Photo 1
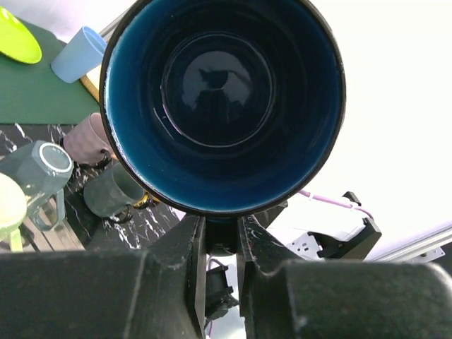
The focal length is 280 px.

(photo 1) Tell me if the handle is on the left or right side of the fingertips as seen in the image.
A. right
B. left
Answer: B.
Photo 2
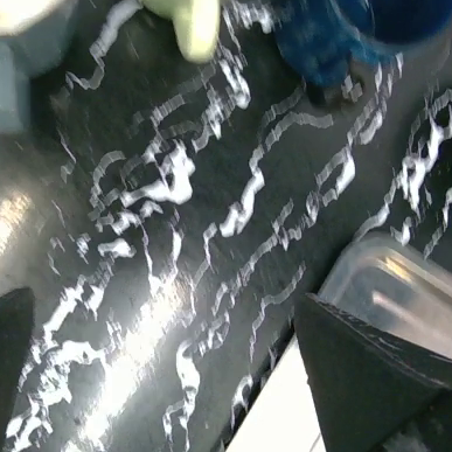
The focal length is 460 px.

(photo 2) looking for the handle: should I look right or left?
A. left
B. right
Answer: A.
